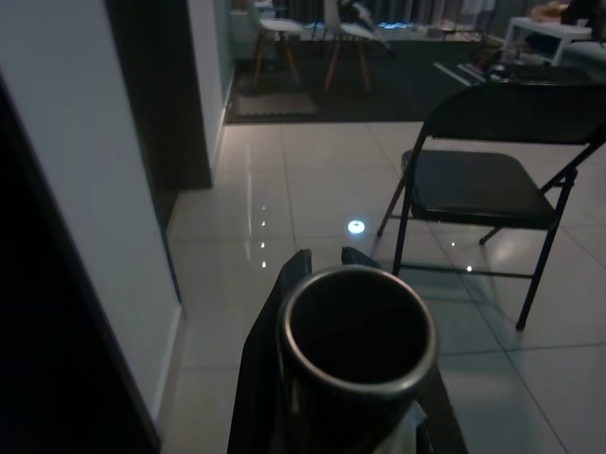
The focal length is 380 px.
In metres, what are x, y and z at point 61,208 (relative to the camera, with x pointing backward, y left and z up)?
(-0.426, 0.268, 0.024)

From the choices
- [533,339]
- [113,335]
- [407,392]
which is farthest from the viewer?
[533,339]

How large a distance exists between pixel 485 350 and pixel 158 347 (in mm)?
768

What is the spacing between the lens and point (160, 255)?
82.6 cm

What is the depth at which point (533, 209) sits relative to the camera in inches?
34.02

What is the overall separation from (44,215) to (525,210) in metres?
0.899

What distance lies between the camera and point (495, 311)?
1049 mm

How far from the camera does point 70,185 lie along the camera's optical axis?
45.1 cm

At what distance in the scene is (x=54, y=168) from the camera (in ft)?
1.369

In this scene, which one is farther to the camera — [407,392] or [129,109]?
[129,109]

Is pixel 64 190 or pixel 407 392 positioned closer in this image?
pixel 407 392

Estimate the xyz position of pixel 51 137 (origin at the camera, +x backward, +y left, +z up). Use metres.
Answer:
(-0.414, 0.271, 0.100)

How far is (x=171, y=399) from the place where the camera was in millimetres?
827

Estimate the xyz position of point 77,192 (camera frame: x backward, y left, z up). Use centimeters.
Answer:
(-46.7, 27.4, 4.6)

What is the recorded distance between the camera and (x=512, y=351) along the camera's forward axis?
950 mm

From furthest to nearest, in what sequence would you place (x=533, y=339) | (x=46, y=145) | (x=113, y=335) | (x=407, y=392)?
(x=533, y=339)
(x=113, y=335)
(x=46, y=145)
(x=407, y=392)

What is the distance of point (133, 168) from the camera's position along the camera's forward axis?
0.689 m

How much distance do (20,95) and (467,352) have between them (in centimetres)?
98.9

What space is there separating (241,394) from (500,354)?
1.041m

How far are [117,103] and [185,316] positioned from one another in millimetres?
565

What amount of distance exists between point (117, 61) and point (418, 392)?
708 mm

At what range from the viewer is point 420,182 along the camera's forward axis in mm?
937
